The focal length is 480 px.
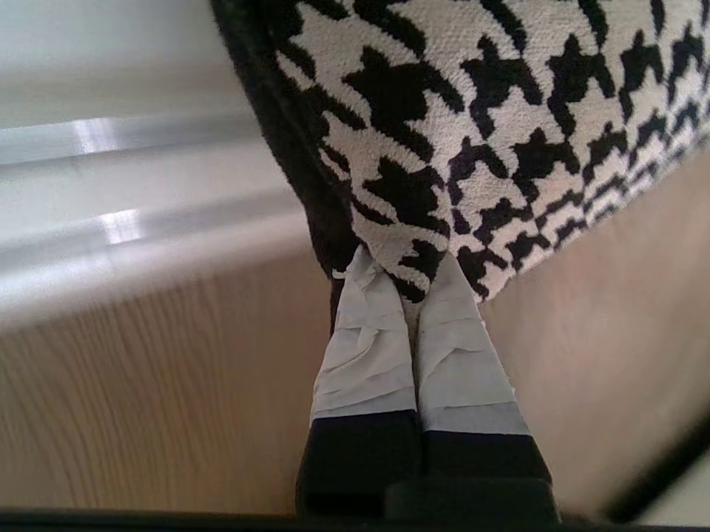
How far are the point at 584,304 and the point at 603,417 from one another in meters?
0.47

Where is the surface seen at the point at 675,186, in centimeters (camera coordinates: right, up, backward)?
(52.1, 12.9, -77.6)

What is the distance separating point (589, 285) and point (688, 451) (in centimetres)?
165.4

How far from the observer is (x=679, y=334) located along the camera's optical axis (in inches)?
45.86

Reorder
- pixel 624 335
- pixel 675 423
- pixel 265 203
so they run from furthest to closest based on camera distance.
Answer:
pixel 675 423, pixel 624 335, pixel 265 203

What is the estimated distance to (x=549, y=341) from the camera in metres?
0.72

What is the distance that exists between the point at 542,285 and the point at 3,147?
59.9 centimetres

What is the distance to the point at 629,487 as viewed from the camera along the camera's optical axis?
1579 millimetres

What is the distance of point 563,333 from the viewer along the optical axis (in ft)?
2.44

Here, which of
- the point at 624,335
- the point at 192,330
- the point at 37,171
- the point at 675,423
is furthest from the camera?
the point at 675,423

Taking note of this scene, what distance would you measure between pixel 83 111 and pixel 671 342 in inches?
52.19

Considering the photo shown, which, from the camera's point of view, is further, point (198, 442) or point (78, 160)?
point (198, 442)

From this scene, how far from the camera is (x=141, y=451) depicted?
35.7 cm

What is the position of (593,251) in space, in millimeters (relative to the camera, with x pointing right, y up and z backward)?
(343, 20, -688)

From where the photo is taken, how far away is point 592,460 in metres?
1.16

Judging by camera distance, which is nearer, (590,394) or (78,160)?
(78,160)

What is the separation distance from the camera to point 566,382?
0.84 metres

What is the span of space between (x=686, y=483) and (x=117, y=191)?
187.8cm

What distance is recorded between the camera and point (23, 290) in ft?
0.68

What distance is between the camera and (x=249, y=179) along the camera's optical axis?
0.824ft

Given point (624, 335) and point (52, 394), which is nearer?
point (52, 394)

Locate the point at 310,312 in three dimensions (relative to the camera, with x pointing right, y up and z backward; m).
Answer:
(-0.038, -0.039, -0.405)

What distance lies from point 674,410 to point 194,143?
5.702ft
